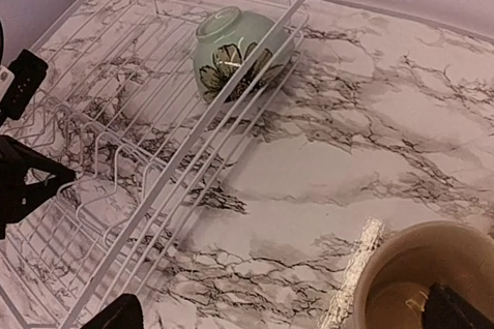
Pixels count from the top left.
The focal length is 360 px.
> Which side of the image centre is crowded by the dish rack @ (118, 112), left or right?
left
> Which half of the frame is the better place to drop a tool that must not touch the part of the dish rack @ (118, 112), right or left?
right
